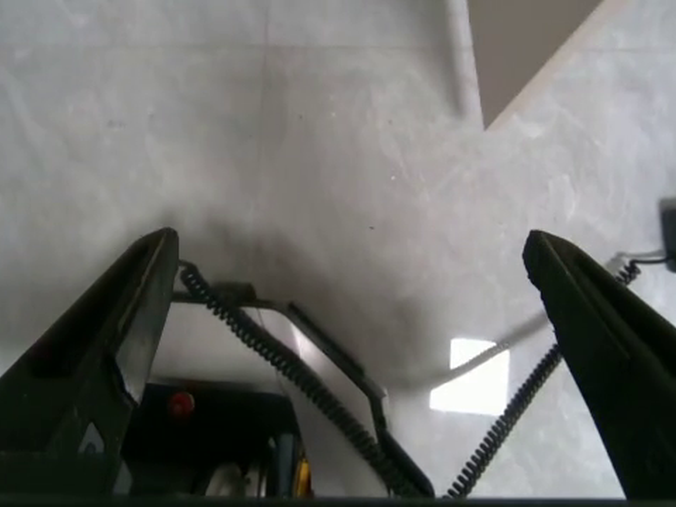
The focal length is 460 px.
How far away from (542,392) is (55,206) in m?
0.860

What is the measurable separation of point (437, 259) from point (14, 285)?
740 mm

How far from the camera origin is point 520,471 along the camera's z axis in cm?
71.7

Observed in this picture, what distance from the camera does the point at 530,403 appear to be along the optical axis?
710mm

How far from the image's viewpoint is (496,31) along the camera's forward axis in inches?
19.29

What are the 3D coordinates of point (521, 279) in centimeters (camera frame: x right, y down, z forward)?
(27.7, 4.0, 70.7)

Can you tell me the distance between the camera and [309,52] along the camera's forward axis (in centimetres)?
72.7

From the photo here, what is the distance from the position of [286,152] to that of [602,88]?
18.86 inches

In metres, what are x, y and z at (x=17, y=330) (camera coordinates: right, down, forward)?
(-0.580, 0.139, 0.808)

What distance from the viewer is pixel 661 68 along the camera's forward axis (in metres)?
0.677

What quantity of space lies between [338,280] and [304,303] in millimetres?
66

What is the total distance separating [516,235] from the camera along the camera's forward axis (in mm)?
705

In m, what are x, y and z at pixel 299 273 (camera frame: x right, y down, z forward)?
(-0.063, 0.033, 0.744)

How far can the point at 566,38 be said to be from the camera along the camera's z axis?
0.357m

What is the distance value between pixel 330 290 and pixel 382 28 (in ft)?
1.366

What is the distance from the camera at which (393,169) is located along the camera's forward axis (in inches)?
28.36

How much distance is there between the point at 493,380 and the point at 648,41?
54.7cm

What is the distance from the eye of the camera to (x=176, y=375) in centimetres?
73.0
